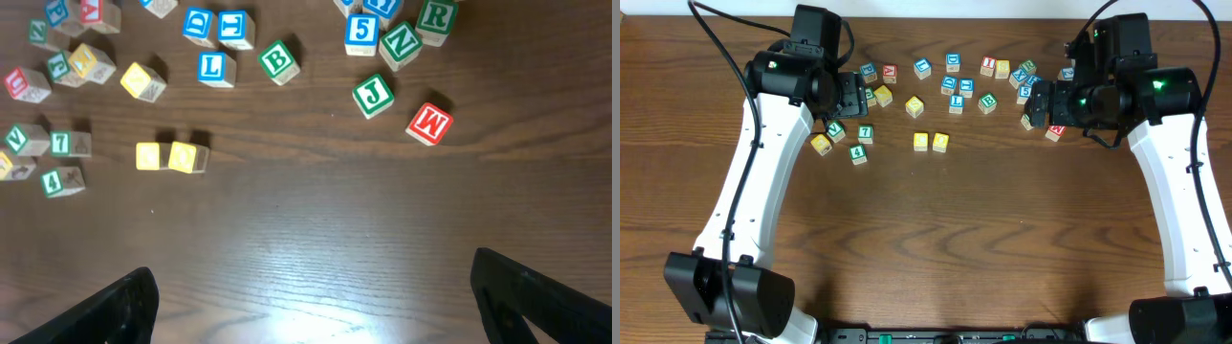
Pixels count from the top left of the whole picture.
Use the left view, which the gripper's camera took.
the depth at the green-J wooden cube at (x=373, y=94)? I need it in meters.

0.296 meters

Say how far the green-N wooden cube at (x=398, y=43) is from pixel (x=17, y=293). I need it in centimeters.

58.9 centimeters

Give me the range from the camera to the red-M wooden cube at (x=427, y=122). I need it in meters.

0.287 meters

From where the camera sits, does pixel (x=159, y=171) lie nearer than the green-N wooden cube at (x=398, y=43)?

no

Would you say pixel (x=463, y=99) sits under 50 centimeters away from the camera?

yes

